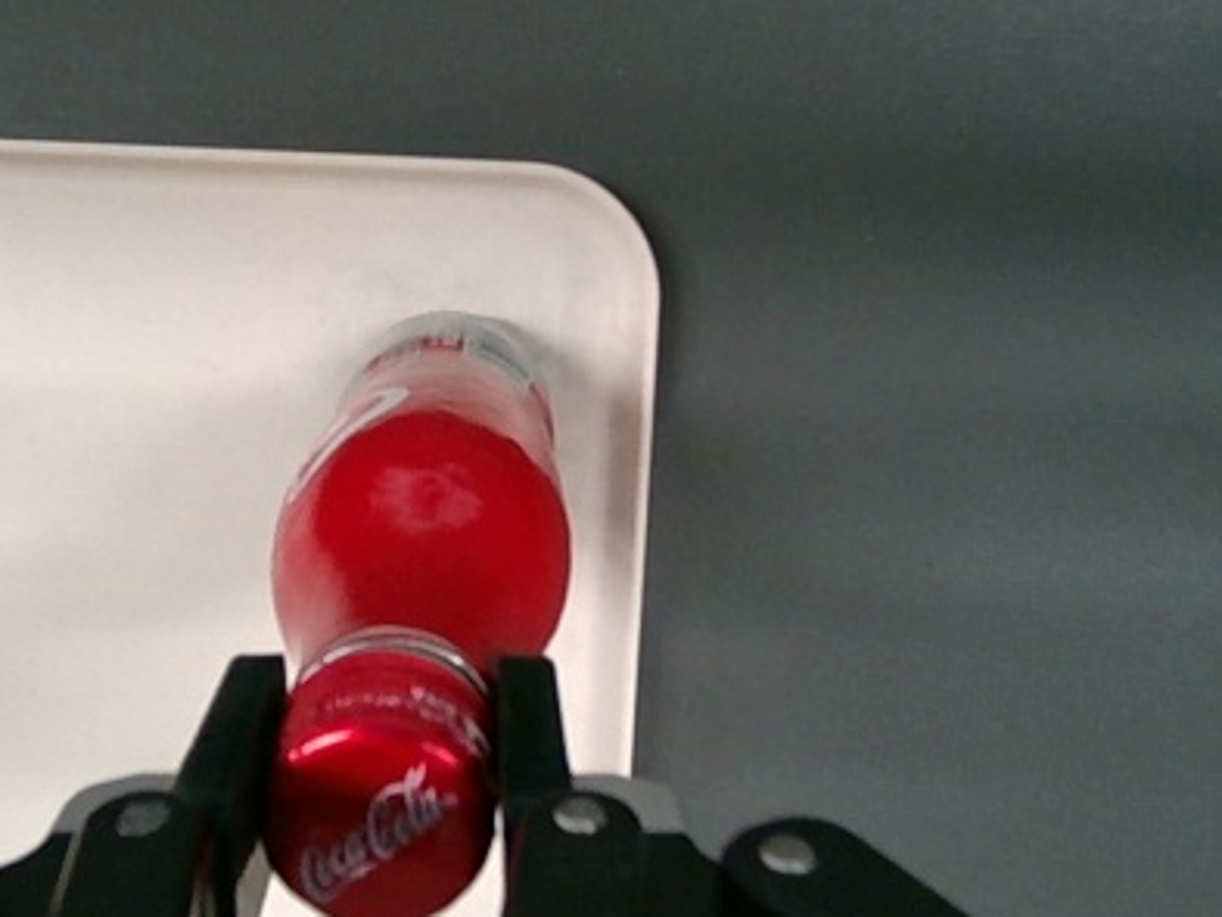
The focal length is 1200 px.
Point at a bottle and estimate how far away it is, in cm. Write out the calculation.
Pixel: (418, 561)
Opposite edges: (277, 616), (553, 623)
Apparent size = √((553 - 277)² + (623 - 616)²) = 276 px
Real size ≈ 4.1 cm
Distance from the camera = focal length × real size / apparent size = 1200 × 4.1 / 276 = 17.8 cm
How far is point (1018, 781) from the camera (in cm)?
32.1
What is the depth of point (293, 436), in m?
0.321
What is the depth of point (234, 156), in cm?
31.5
